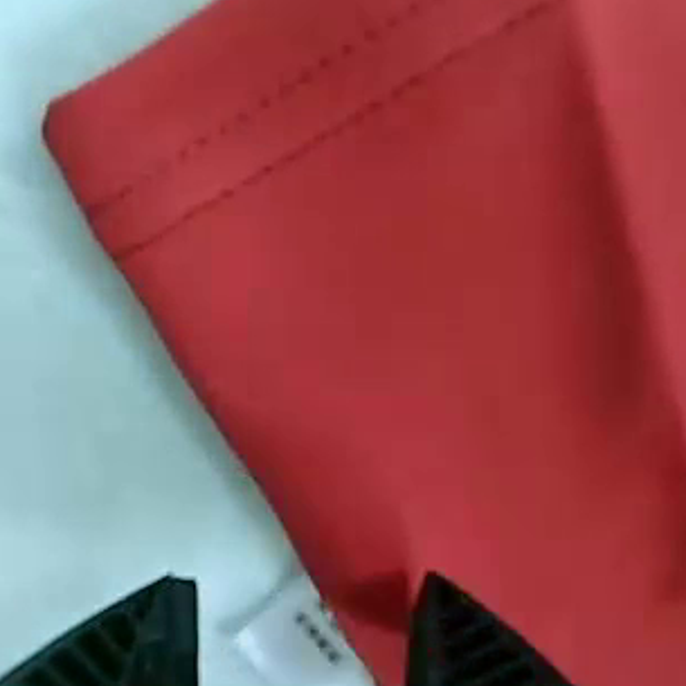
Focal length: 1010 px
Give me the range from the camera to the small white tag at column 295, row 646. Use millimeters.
about 141 mm
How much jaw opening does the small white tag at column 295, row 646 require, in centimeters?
about 1.4 cm
